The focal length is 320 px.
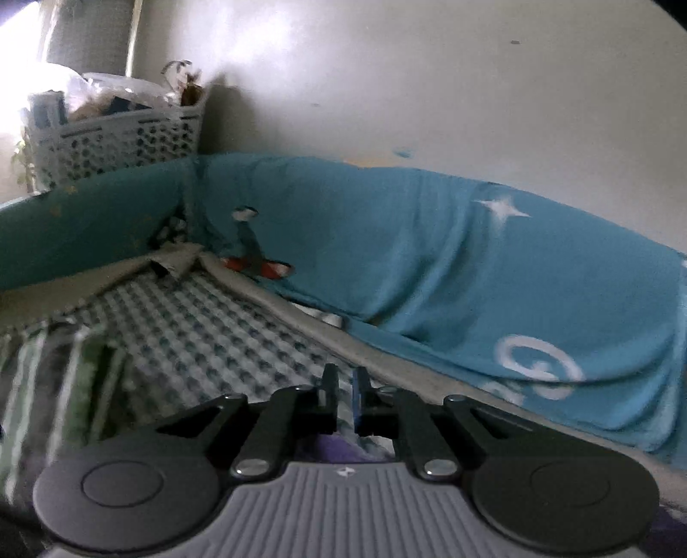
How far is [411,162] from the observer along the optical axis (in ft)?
1.186

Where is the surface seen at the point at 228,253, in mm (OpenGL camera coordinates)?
(-174, 68, -456)

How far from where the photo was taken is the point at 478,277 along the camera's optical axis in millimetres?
252

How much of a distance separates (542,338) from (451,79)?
296mm

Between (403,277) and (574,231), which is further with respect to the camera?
(403,277)

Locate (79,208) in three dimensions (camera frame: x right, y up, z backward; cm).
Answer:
(-40.7, 13.8, -35.0)

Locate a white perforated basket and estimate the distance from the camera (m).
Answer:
(116,137), 0.412 m

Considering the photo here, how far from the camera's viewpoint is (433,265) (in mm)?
273

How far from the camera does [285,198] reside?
1.252ft

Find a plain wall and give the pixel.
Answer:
(428, 86)

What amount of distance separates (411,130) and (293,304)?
0.828 ft

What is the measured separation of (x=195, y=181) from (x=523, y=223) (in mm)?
500

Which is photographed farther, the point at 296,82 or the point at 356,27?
the point at 296,82

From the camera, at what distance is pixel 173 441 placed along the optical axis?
0.060 meters

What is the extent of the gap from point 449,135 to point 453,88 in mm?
60

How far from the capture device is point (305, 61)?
0.401 meters

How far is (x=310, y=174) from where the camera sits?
0.362 metres

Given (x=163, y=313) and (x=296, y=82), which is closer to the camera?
(x=163, y=313)

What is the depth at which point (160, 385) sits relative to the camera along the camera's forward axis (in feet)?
0.806
